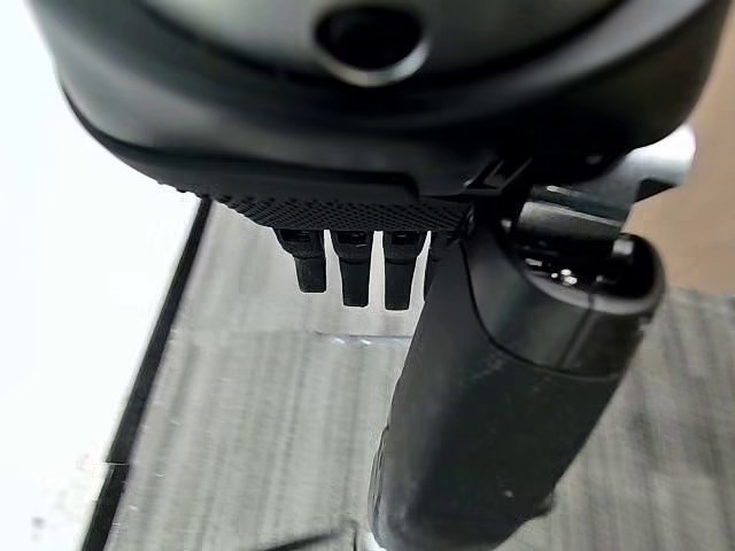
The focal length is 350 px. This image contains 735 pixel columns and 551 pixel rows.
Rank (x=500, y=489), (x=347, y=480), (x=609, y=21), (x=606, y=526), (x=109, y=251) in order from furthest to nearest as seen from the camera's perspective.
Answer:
(x=109, y=251), (x=347, y=480), (x=606, y=526), (x=500, y=489), (x=609, y=21)

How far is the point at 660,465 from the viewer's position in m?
0.46

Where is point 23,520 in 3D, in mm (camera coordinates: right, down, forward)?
(-520, 333, 483)

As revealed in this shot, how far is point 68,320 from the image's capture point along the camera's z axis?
0.56m

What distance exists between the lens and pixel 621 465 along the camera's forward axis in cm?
46.8

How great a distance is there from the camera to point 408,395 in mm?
77

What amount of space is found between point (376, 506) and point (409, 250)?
0.08m

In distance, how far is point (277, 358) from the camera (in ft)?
2.13

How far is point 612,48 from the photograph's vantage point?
3.9cm

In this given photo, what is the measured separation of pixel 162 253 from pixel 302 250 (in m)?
0.74

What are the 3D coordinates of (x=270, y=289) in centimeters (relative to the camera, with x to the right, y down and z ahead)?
(-23.5, 0.1, 71.7)

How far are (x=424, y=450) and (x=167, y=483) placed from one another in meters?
0.71

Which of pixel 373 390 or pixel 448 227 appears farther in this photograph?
pixel 373 390

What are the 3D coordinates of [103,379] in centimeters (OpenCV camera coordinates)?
(-49.0, 15.8, 60.7)

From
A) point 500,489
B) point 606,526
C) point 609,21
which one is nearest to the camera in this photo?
point 609,21

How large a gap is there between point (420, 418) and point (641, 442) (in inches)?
22.01

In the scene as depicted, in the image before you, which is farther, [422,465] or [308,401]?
[308,401]

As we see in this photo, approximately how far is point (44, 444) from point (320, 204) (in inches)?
28.13

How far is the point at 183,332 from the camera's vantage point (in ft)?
2.35

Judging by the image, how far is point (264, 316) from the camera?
69.3 centimetres

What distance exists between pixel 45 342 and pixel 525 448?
2.359 feet

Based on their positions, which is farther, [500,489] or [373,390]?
[373,390]

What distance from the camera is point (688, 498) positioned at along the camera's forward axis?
436 millimetres
